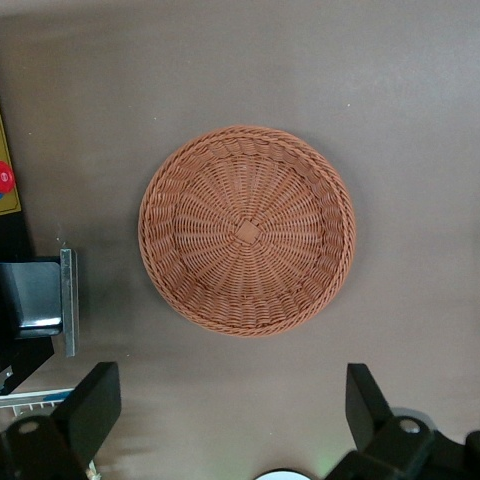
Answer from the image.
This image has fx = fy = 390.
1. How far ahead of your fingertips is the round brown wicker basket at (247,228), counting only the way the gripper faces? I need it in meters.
about 0.404 meters
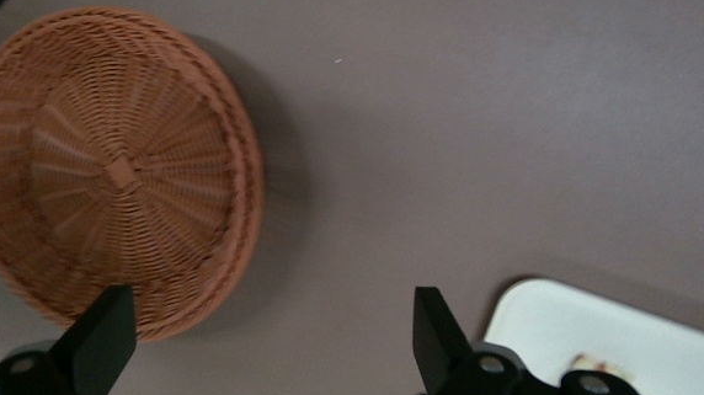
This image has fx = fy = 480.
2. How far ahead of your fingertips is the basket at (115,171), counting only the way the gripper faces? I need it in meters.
about 0.282 meters
